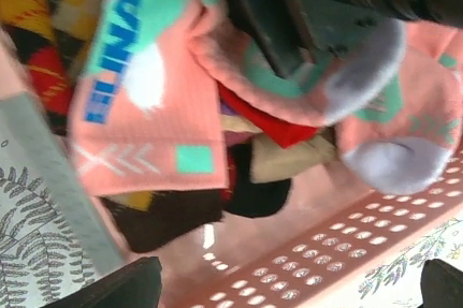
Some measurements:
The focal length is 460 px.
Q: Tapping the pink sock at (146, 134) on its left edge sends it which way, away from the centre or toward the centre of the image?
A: toward the centre
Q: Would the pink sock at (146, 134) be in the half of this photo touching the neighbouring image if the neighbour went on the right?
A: no
